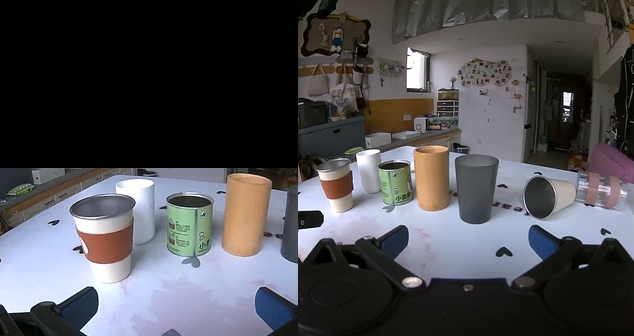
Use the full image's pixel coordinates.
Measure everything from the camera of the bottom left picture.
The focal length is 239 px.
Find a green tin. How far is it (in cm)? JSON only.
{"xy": [191, 224], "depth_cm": 34.0}
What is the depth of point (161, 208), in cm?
54.9
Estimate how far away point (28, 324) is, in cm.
7.8
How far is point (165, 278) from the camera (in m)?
0.316
